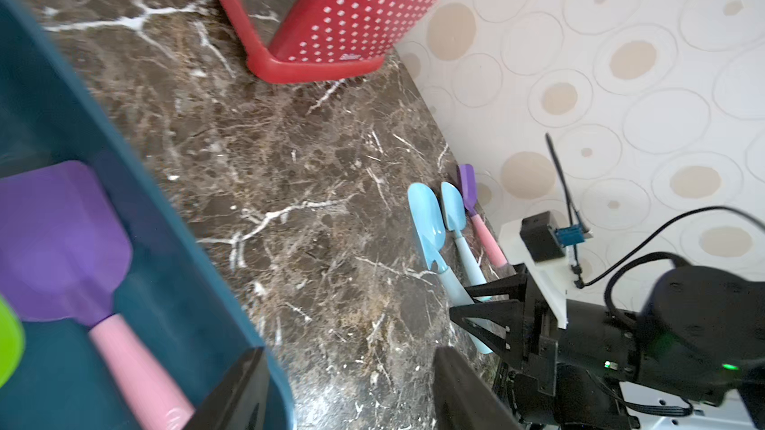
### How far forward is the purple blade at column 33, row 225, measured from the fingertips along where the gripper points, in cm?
9.4 centimeters.

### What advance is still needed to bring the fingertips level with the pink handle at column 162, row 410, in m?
0.046 meters.

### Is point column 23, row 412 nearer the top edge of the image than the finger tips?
No.

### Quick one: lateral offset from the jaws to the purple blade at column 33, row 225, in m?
0.194 meters to the left.

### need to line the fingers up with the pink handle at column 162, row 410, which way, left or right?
Left.

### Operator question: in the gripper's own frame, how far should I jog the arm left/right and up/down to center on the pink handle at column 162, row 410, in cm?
11.5 centimeters to the left, 10.9 centimeters down.

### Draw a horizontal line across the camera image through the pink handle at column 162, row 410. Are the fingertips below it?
No.

